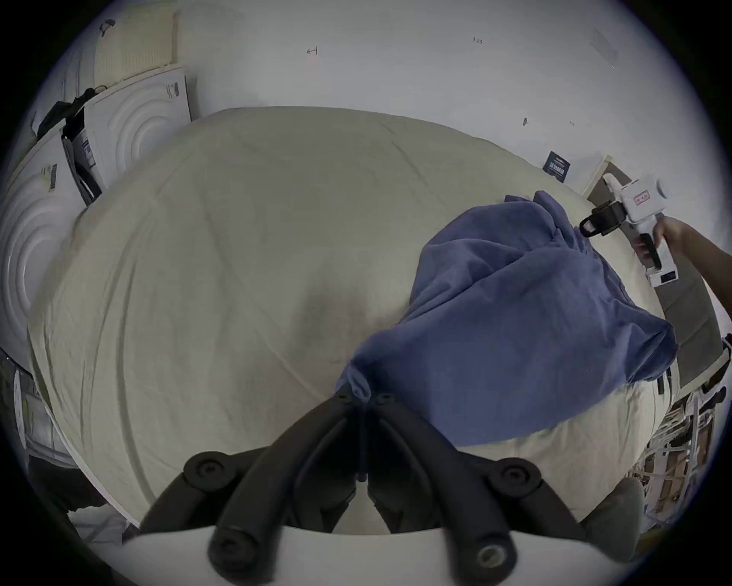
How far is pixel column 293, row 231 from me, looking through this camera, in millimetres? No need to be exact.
around 186 millimeters
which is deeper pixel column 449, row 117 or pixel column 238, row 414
pixel column 449, row 117
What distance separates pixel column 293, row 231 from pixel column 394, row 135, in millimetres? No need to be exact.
around 420 millimeters
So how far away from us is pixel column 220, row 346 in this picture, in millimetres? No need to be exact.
around 122 millimeters
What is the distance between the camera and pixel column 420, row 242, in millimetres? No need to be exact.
around 200 millimeters
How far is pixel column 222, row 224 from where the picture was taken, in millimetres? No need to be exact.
around 182 millimeters
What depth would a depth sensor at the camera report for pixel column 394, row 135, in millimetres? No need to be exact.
around 423 millimeters
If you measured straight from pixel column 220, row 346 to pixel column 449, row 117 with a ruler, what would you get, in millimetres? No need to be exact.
around 1088 millimeters
